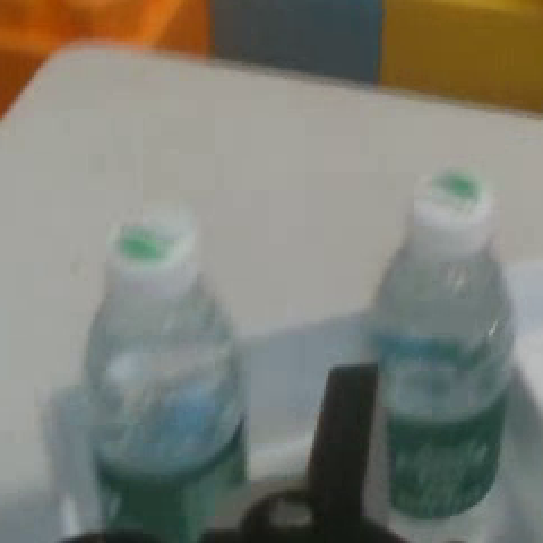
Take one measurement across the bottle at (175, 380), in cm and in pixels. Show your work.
Real size ~ 5.5 cm
Edge pixels: (88, 390), (239, 373)
Apparent size = sqrt((239 - 88)**2 + (390 - 373)**2) = 152 px
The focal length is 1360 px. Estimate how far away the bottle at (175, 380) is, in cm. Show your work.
Distance from the camera = focal length * real size / apparent size = 1360 * 5.5 / 152 = 49.2 cm
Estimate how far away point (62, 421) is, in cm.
55.7
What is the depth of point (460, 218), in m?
0.496
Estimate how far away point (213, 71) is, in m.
0.870
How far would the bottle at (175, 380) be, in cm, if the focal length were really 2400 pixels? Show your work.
Distance from the camera = focal length * real size / apparent size = 2400 * 5.5 / 152 = 86.8 cm
